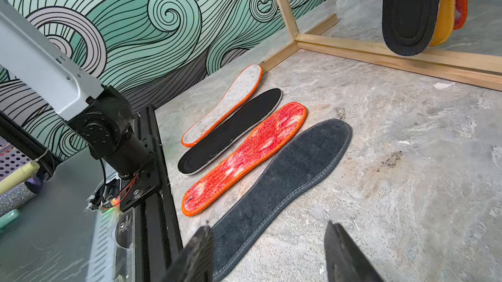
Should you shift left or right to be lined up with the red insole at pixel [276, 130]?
right
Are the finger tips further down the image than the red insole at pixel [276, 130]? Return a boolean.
True
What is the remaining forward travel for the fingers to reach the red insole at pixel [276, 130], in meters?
0.285
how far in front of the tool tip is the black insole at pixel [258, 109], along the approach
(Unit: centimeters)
37.0
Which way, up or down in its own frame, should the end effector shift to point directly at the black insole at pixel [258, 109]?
down
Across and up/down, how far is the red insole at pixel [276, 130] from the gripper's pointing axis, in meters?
0.017 to the right, then 0.103 down
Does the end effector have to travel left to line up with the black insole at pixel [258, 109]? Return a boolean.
True
